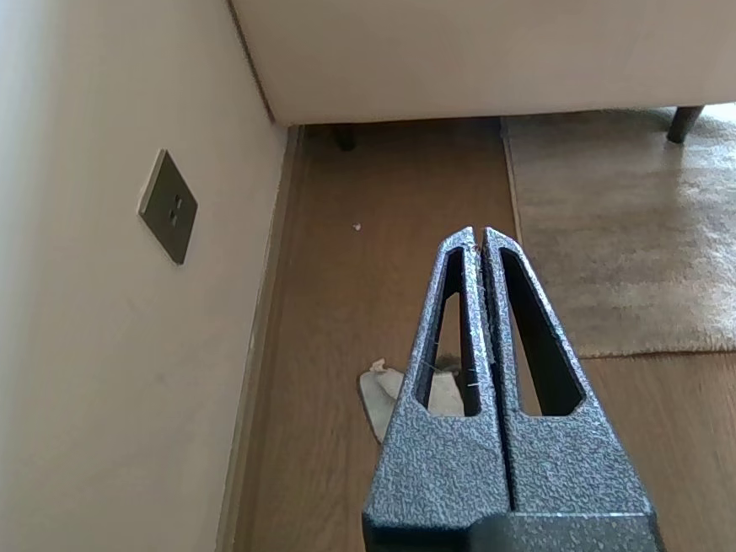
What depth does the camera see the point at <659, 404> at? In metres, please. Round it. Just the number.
0.75
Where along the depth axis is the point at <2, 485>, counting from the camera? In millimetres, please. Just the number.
361
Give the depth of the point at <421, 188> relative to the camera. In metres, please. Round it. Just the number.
1.03
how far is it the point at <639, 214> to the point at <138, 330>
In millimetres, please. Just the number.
811
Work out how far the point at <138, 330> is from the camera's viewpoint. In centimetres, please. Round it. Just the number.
52
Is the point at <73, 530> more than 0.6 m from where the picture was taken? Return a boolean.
false
